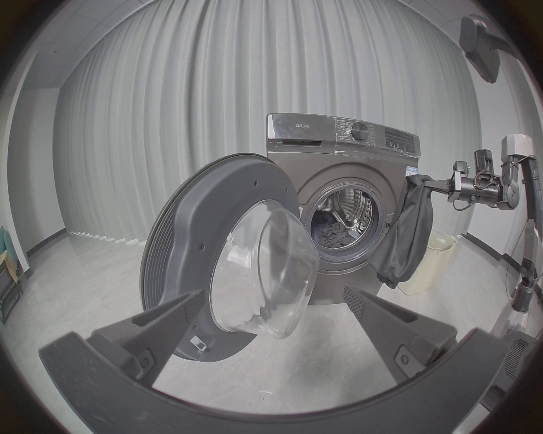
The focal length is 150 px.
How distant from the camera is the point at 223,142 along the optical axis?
91.6cm

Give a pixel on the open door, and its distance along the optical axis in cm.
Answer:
(225,255), 19.3 cm

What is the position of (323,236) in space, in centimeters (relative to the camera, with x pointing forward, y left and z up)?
(71.8, -26.8, -10.7)

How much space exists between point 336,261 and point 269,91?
3.481ft

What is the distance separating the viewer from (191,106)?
785 millimetres

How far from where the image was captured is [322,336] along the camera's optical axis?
1.702 ft

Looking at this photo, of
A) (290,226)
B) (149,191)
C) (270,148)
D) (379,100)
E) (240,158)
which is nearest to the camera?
(240,158)

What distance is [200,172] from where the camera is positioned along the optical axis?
17.0cm

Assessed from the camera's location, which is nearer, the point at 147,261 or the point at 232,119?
the point at 147,261

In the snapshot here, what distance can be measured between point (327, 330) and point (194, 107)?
4.972 feet

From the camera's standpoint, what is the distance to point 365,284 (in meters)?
0.609

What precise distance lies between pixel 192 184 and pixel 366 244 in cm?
64.6

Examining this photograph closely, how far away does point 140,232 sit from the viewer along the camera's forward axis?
3.757ft

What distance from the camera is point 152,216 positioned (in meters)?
1.097

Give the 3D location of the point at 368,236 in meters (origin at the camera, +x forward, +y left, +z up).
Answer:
(0.555, -0.419, -0.086)

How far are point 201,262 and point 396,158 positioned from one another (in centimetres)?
64.5

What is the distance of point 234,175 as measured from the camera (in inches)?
7.49

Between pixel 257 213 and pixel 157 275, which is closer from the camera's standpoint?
pixel 157 275
